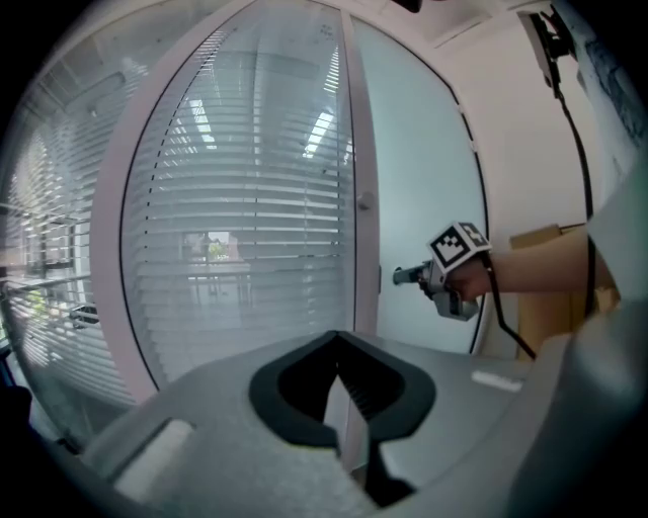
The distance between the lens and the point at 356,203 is 24.6 centimeters.
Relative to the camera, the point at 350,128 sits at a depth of 24.1 centimeters.
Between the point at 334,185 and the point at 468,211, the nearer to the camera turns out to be the point at 334,185.
